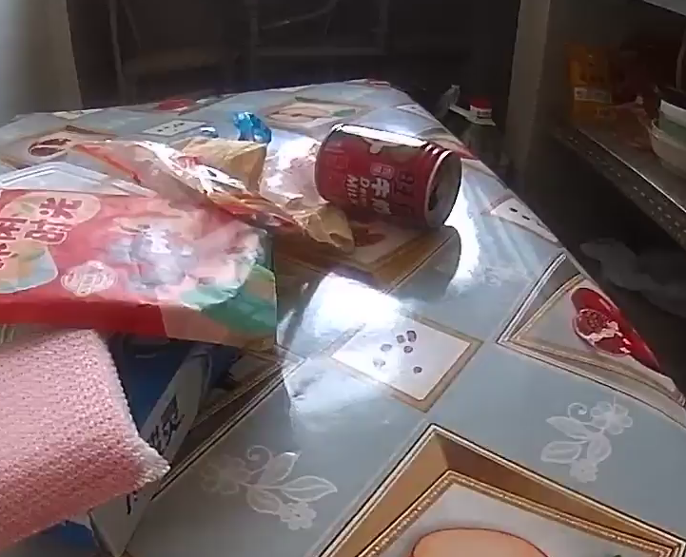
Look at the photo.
The spot at (523, 247) has a depth from the camera of 41 cm.
The scene depth at the spot at (311, 421) is 27 cm.
From the camera, the spot at (122, 253) is more distant than the spot at (106, 362) by 5 cm.
